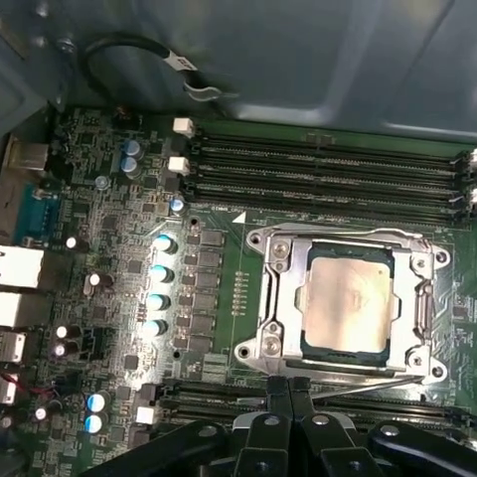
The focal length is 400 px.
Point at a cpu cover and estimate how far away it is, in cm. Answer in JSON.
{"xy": [285, 289], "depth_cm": 19.0}
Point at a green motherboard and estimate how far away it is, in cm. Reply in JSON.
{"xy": [96, 198], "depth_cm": 20.2}
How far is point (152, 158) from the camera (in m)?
0.206
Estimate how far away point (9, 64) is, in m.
0.135
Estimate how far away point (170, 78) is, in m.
0.180
